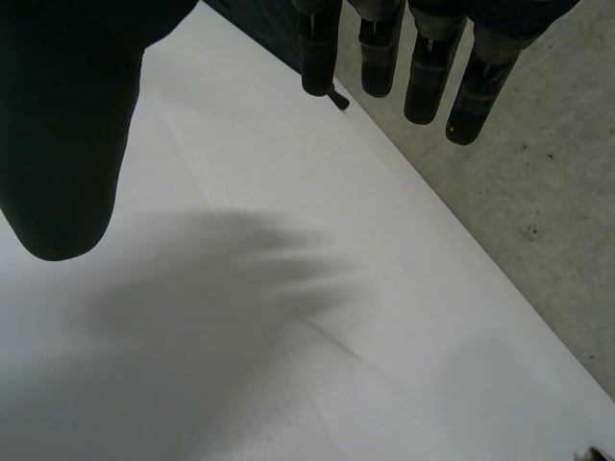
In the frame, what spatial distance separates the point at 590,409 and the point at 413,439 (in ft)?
1.189

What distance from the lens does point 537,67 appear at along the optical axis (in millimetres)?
589

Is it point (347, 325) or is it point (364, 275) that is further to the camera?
point (364, 275)

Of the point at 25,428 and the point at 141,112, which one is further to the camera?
the point at 141,112

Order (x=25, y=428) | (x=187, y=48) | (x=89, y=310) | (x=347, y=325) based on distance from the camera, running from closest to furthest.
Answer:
(x=25, y=428)
(x=89, y=310)
(x=347, y=325)
(x=187, y=48)

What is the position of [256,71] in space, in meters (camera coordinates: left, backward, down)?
(0.057, -0.451, -0.187)

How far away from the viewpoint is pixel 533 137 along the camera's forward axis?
59.2cm

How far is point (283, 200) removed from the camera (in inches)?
11.21

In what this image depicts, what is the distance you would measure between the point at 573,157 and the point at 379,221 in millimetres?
384

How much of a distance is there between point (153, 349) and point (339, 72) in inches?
30.93

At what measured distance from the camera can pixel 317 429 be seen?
0.541ft

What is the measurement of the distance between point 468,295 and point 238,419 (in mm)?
337

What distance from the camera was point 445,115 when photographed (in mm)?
677

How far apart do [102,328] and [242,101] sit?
277 millimetres

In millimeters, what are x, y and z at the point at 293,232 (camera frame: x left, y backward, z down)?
(7, -262, 4)

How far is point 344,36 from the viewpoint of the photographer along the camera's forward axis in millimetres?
806

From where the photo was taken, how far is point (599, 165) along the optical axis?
21.27 inches

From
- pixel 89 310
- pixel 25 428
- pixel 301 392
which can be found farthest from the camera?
pixel 301 392

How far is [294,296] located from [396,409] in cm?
8.3

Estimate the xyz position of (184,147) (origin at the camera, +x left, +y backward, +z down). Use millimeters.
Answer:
(77, -246, -52)

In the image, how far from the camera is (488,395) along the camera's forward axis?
0.939 feet

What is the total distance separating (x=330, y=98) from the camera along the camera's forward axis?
624mm

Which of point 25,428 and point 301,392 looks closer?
point 25,428
